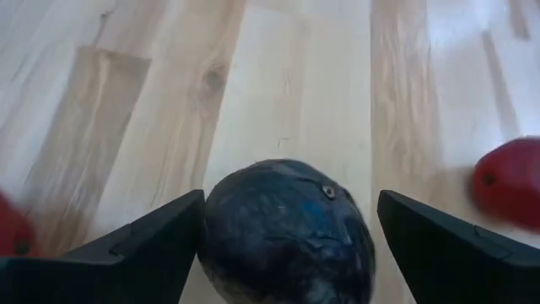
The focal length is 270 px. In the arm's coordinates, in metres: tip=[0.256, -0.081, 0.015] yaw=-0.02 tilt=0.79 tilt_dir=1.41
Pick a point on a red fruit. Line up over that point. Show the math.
Red fruit: at (507, 170)
Where the gripper would land: (297, 202)
Gap right in the picture ≈ 0.104 m
Gap up in the picture ≈ 0.020 m
Picture right, in the arm's axes = (cos(yaw), sin(yaw)) = (cos(-0.02), sin(-0.02)) = (1.000, -0.020)
Picture up, in the arm's axes = (-sin(yaw), cos(yaw)) = (0.020, 1.000)
Move = gap right · picture right + gap up · picture up = 0.104 · (1.000, -0.020) + 0.020 · (0.020, 1.000) = (0.104, 0.018) m
New position = tip + move = (0.256, -0.081) + (0.104, 0.018) = (0.360, -0.063) m
Length of the move = √(0.104² + 0.018²) = 0.106 m
Lined up to begin with (within 0.02 m)? 0.106 ≥ 0.02, so no
